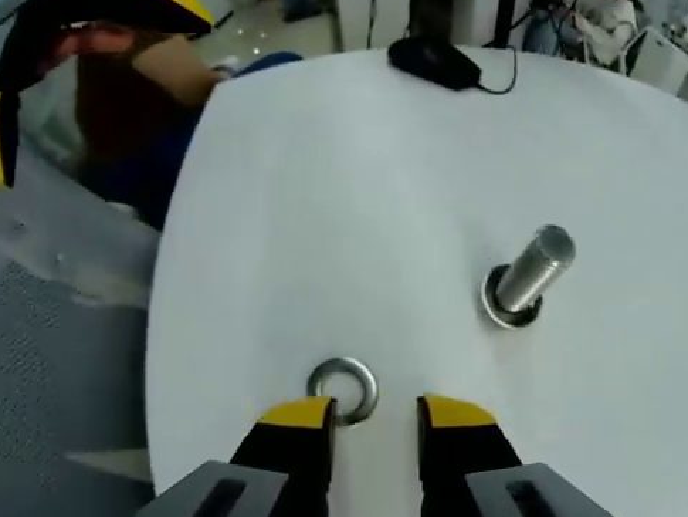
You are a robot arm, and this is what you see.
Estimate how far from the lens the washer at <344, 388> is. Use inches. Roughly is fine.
6 in
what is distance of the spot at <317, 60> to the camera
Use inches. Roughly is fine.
13 in
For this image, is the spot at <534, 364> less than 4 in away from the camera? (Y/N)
N
